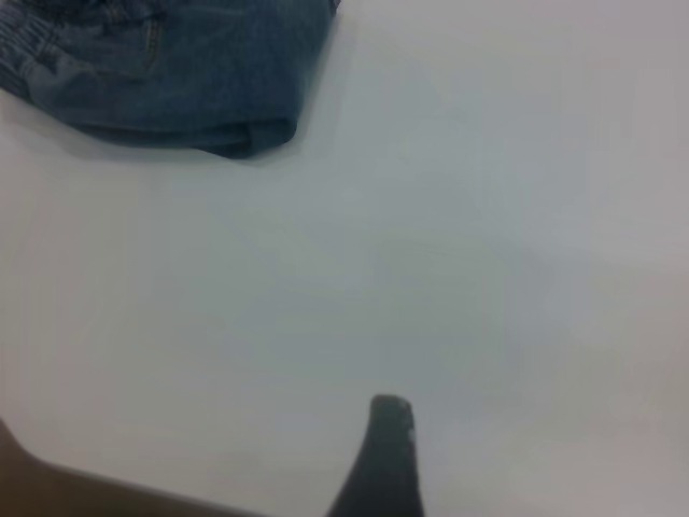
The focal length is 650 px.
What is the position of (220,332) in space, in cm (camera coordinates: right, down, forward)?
(-7.6, 4.3, 41.8)

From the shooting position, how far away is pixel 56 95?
1.619 feet

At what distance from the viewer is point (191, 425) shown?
1.278 feet

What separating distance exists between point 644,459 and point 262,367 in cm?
23.0

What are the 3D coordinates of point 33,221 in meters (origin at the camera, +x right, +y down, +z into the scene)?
(-0.210, -0.030, 0.455)

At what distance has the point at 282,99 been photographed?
1.583ft

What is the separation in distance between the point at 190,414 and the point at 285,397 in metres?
0.06

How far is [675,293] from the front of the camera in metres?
0.43

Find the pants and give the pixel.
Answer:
[184, 75]

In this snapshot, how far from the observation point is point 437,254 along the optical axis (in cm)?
44.4

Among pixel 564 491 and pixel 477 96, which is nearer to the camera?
pixel 564 491

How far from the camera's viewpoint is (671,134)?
1.616 feet

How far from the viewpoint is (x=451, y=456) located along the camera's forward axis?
38.1 cm

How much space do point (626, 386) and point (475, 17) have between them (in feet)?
1.06

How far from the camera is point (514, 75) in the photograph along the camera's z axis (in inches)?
20.47

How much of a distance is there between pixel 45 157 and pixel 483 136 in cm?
32.3
